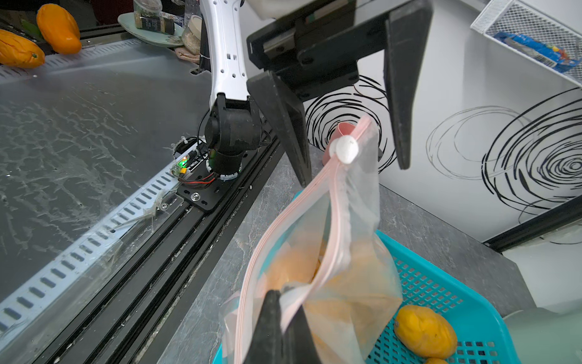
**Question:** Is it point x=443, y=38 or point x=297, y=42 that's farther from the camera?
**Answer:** point x=443, y=38

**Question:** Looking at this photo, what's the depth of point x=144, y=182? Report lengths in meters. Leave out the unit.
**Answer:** 0.349

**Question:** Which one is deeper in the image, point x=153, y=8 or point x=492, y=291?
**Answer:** point x=153, y=8

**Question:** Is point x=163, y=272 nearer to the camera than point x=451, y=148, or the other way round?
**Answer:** point x=163, y=272

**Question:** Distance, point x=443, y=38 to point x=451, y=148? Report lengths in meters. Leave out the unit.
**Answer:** 0.252

